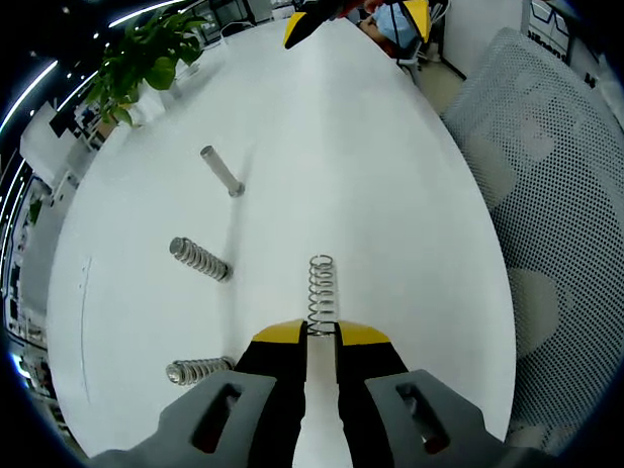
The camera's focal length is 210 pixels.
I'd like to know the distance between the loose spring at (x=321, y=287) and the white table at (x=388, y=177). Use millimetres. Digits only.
108

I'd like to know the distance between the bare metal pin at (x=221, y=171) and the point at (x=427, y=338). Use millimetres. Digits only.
202

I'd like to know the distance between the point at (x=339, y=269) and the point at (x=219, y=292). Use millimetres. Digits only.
96

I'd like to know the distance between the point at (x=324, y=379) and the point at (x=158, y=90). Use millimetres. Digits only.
623

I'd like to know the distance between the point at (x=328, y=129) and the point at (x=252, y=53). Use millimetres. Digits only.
556

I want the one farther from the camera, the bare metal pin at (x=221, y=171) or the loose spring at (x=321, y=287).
bare metal pin

